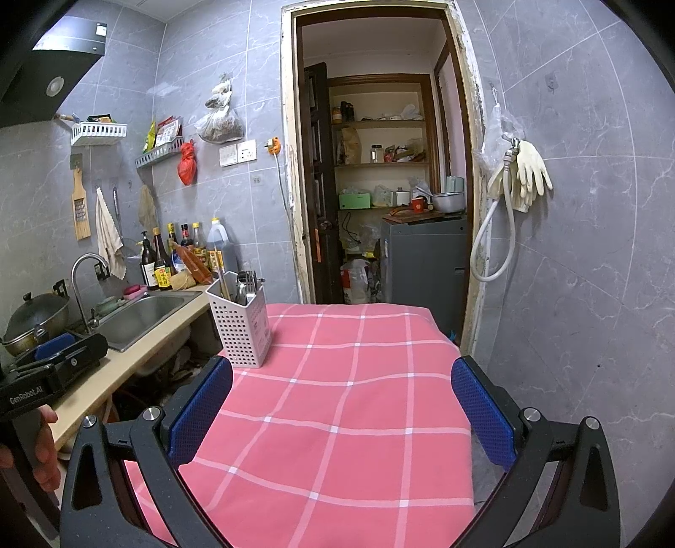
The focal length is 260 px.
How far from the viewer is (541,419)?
0.182 ft

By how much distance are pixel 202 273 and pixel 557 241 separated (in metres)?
1.204

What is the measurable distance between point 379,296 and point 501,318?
112.3 cm

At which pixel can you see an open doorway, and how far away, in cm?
(380,190), 210.3 cm

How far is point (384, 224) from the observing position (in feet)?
4.727

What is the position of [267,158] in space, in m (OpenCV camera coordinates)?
(-0.274, -0.483, 0.888)

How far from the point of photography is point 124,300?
2.589ft

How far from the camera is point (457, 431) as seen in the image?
0.912 ft

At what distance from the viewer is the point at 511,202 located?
0.679 meters

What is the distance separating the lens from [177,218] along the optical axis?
1.030 meters

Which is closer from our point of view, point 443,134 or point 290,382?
point 290,382

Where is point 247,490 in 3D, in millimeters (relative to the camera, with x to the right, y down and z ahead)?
(-105, 237, 214)

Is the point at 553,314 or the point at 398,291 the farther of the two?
the point at 398,291

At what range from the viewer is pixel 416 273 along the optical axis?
1.324 m

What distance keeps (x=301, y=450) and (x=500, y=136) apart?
968 mm

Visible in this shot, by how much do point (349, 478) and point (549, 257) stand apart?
750mm

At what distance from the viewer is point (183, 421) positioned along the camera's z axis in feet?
0.207

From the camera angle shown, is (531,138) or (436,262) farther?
(436,262)
